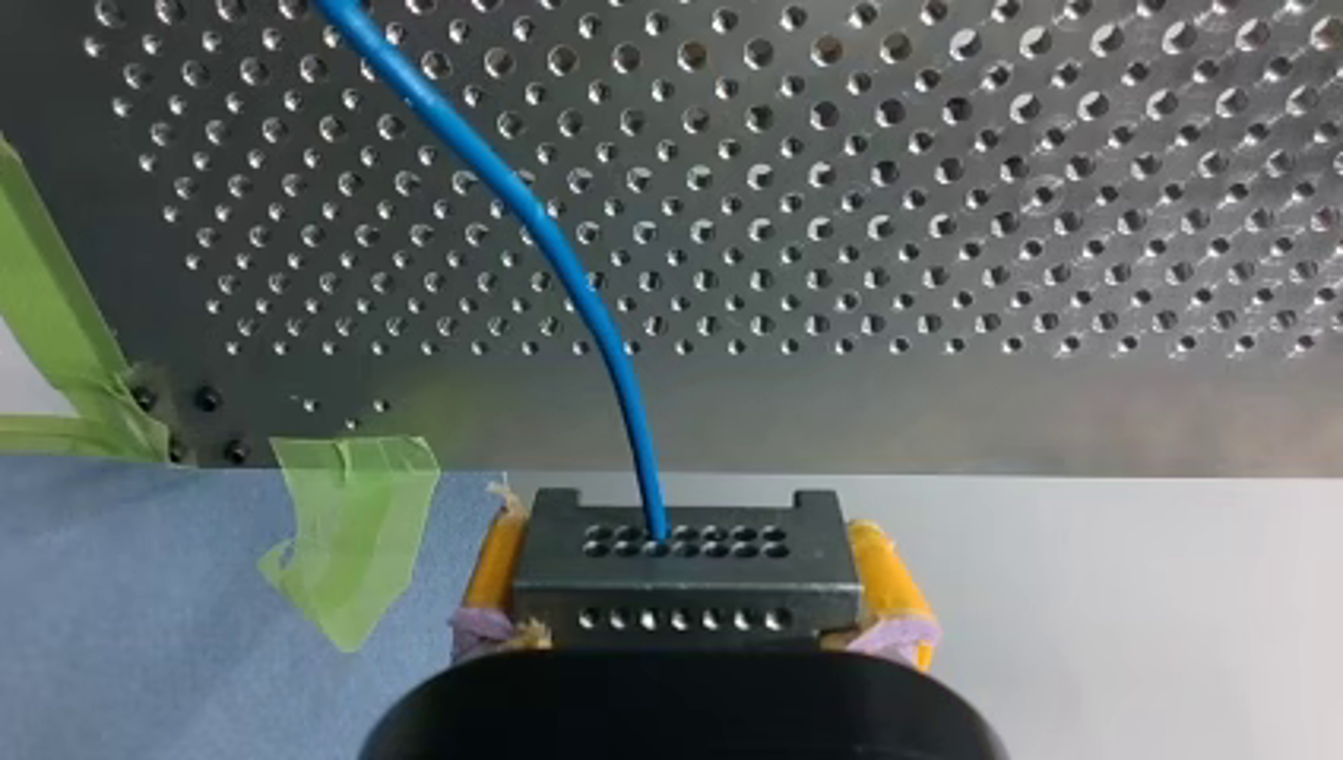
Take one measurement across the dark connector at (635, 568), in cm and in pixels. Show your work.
Physical size: about 4.1 cm
Edges: (515, 567), (857, 571)
Size in the image = sqrt((857 - 515)^2 + (571 - 567)^2) = 342 px
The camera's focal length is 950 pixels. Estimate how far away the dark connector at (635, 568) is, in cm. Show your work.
Distance from the camera = focal length * physical size / size in the image = 950 * 4.1 / 342 = 11.4 cm
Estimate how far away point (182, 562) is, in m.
0.523
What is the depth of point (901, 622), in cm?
11.6
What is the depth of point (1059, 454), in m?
0.383
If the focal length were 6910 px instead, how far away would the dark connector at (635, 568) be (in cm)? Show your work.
Distance from the camera = focal length * physical size / size in the image = 6910 * 4.1 / 342 = 82.8 cm
